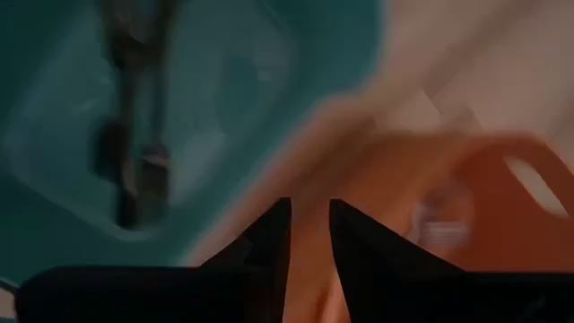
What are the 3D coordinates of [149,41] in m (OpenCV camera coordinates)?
(-0.109, -0.096, 0.225)

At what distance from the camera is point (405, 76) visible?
26.3cm

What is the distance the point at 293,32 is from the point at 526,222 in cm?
25.6

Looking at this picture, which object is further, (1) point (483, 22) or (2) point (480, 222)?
(2) point (480, 222)

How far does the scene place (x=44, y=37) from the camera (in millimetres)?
208

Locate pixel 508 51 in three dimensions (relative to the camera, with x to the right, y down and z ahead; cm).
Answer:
(20.6, -10.6, 26.9)

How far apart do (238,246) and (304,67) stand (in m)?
0.21

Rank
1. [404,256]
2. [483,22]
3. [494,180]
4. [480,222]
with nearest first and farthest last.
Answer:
1. [404,256]
2. [494,180]
3. [483,22]
4. [480,222]

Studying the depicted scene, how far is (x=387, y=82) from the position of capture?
26.2 cm

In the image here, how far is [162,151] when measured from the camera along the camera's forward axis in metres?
0.25

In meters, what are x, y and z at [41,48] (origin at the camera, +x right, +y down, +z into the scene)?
(-0.180, -0.084, 0.209)

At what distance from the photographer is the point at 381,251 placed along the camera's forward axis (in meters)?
0.07

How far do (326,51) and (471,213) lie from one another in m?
0.22

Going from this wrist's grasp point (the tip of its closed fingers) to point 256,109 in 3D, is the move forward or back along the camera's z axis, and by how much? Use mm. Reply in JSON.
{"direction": "forward", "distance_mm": 140}

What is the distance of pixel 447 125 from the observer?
0.28 meters

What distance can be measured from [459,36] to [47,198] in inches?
14.92

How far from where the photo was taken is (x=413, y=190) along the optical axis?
0.16 m

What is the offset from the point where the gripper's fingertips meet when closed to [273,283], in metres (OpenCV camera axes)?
(-0.013, 0.005, -0.050)

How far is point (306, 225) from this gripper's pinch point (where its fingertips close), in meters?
0.17

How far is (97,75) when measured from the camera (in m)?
0.23

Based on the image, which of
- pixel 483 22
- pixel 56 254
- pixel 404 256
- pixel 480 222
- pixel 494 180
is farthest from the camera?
pixel 480 222

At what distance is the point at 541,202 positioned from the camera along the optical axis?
21.2cm

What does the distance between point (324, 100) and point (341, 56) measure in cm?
4.1

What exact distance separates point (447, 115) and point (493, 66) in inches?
2.42

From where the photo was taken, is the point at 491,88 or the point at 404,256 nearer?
the point at 404,256

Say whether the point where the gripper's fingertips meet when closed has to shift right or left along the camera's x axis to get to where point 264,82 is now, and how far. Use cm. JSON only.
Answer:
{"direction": "left", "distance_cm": 3.1}

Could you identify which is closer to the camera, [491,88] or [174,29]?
[174,29]
